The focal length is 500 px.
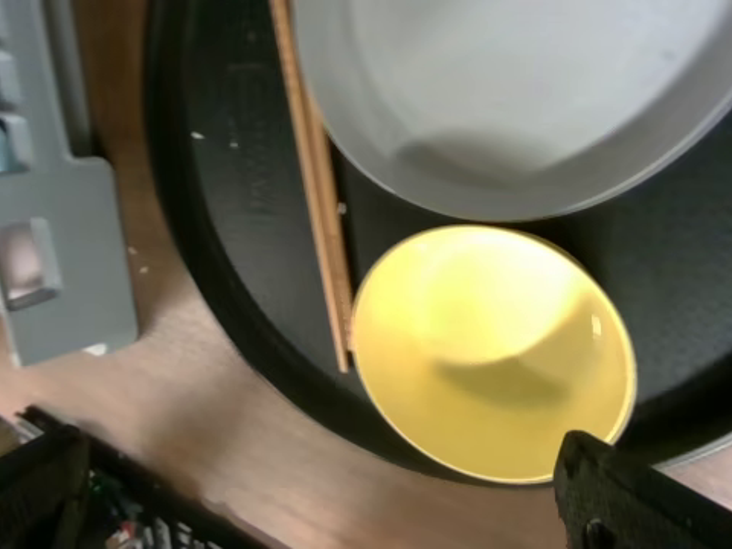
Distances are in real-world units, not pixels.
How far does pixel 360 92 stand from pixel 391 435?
19.7 centimetres

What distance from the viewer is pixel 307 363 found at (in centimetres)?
33.1

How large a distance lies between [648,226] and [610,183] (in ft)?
0.100

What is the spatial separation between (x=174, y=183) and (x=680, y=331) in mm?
297

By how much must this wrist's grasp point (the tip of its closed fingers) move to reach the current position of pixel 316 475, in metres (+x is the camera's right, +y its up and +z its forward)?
(-0.029, -0.116, 0.276)

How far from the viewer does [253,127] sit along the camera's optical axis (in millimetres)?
294

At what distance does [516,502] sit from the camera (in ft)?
0.958

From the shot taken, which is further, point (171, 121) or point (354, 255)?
point (171, 121)

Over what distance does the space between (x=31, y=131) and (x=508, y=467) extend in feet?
1.177

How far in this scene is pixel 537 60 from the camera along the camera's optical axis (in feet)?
0.697

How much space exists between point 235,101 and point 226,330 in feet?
0.497

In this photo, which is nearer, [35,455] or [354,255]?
[35,455]

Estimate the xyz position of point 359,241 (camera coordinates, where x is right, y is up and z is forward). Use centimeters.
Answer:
(-0.5, 1.9, 28.4)

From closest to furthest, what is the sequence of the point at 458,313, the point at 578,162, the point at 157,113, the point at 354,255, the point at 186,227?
the point at 578,162 < the point at 458,313 < the point at 354,255 < the point at 157,113 < the point at 186,227

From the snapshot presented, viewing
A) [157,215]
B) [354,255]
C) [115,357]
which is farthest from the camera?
[115,357]

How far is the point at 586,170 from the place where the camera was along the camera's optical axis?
0.694 ft

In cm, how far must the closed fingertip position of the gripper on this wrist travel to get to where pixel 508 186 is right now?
17.1

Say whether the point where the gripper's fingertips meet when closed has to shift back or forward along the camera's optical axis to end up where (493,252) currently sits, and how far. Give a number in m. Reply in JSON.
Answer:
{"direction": "forward", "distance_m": 0.149}

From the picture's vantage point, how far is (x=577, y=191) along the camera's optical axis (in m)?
0.209

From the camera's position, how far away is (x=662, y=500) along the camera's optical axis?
0.232 ft

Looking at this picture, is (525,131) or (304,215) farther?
(304,215)

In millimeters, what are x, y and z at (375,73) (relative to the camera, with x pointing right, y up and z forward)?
(4, 99, 246)

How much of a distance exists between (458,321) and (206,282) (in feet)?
0.580

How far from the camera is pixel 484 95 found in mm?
226

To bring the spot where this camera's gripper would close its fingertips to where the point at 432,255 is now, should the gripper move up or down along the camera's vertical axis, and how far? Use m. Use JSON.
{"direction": "up", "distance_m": 0.044}

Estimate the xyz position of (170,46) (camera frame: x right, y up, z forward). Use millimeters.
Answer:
(-122, 142, 296)

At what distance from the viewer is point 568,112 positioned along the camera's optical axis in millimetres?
213
